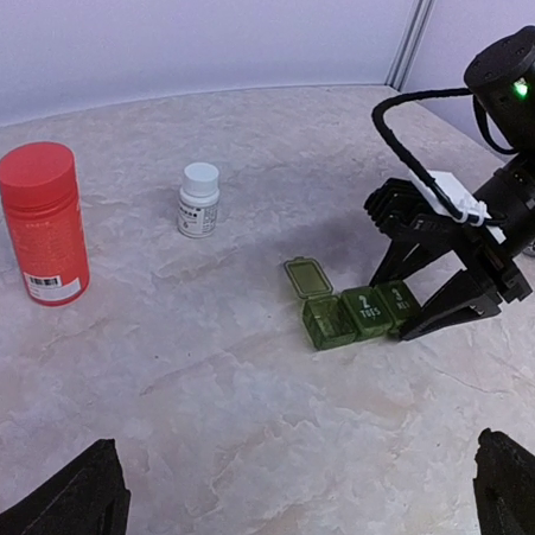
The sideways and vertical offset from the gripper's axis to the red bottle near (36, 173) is 6 in left and 2 in up.
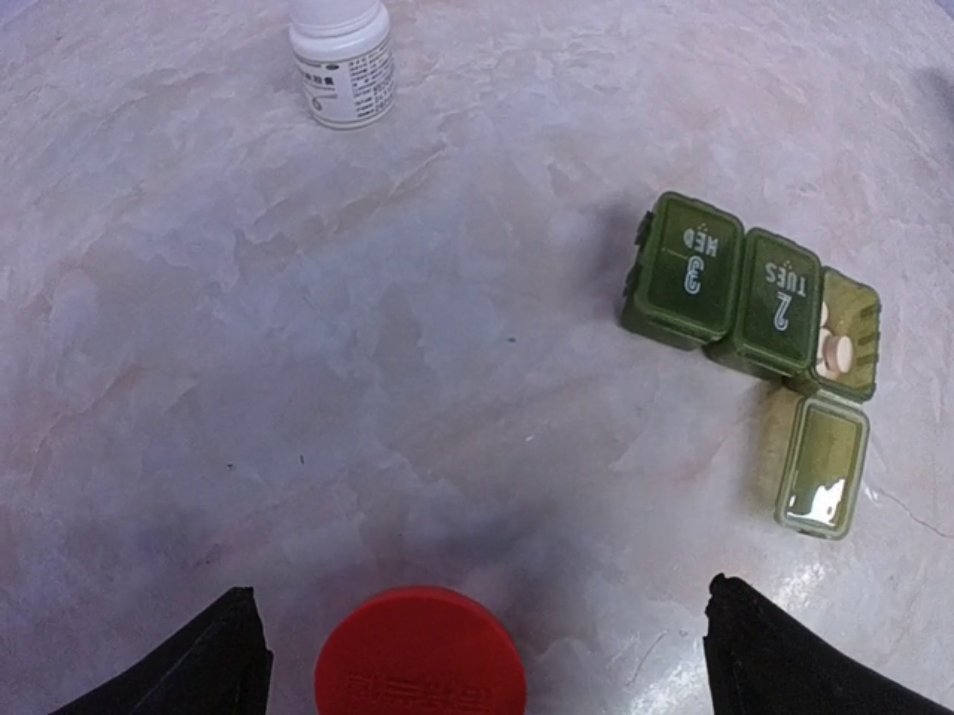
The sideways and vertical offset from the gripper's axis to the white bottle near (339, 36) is 2 in left and 5 in up.
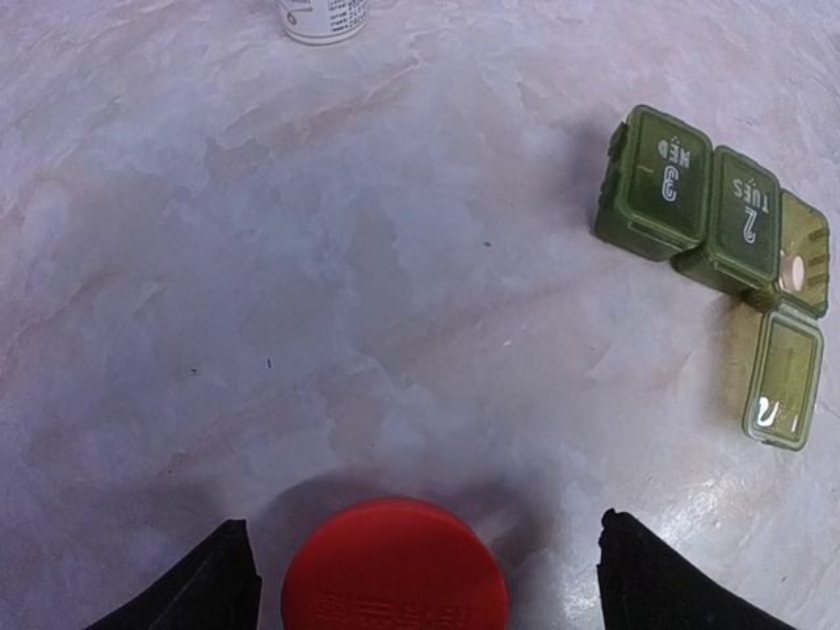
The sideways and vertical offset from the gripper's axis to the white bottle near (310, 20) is 2 in left and 5 in up.
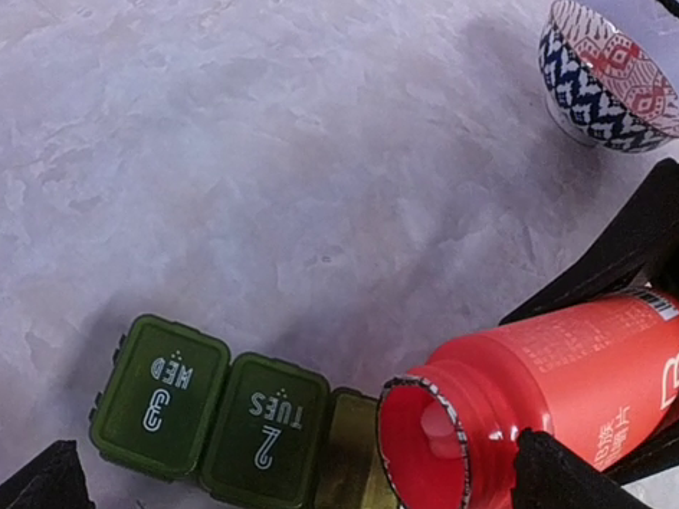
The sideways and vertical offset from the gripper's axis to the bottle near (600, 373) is 3 in right and 0 in up.
